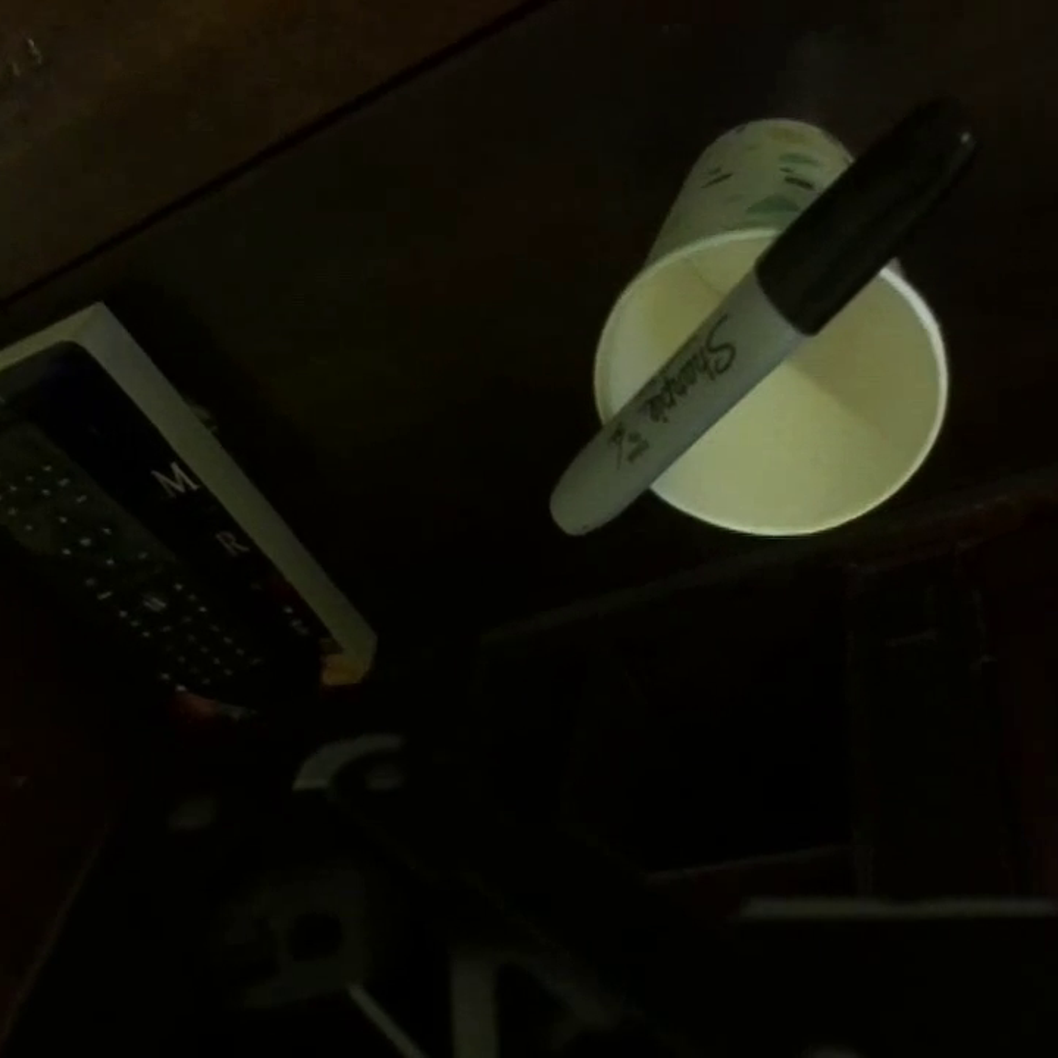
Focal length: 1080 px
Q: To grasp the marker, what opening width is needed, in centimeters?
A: About 1.9 cm across.
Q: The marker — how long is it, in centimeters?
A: 13.3 cm or so.
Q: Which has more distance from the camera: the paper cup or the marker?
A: The farther one is the paper cup.
